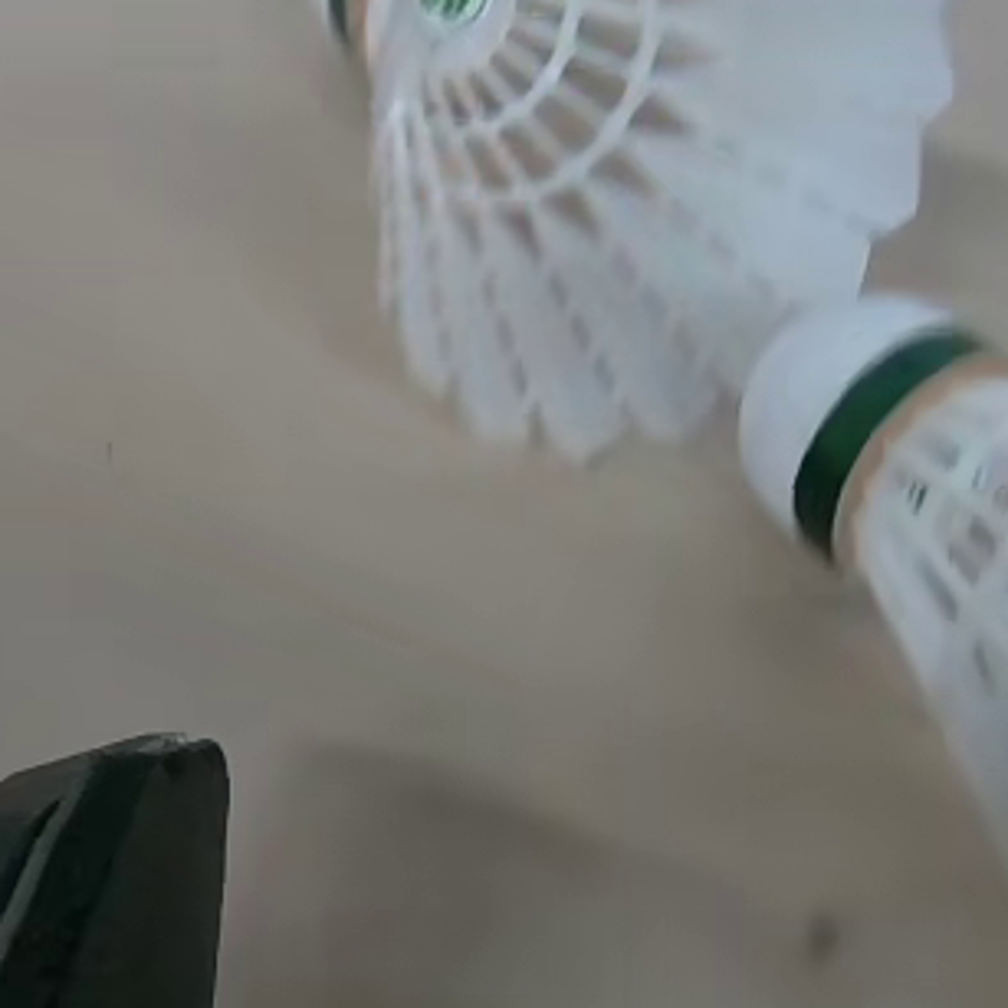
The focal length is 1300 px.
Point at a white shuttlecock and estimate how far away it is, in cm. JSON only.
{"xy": [658, 73], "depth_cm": 13.7}
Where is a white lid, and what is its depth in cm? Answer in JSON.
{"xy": [829, 349], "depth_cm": 11.3}
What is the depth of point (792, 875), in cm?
10.7
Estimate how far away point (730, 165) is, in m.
0.136
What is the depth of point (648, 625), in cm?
12.4
